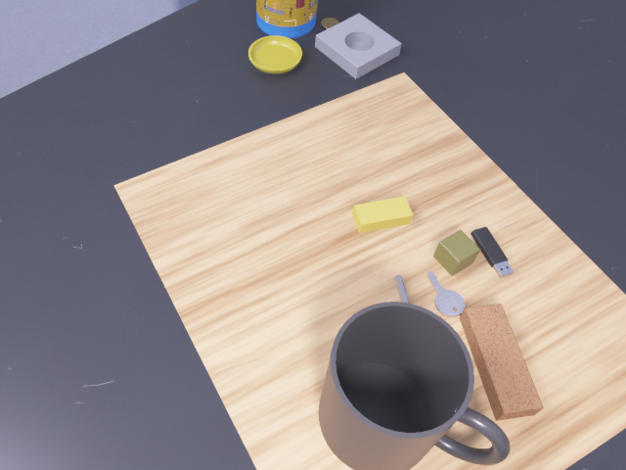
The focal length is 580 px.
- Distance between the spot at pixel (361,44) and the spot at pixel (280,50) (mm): 92
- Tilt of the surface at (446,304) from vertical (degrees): 90
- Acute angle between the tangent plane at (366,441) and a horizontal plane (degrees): 90
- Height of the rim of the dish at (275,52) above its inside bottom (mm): 8
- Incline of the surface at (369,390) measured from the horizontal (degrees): 0
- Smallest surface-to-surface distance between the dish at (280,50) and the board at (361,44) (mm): 22
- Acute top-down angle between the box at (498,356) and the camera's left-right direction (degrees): 80
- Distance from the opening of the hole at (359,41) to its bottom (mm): 14
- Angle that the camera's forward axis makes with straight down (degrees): 34
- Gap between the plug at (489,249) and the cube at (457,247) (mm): 12
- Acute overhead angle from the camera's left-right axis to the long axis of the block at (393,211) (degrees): 15
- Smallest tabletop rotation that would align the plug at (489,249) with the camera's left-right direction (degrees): 70
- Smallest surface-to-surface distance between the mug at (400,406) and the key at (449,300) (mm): 60
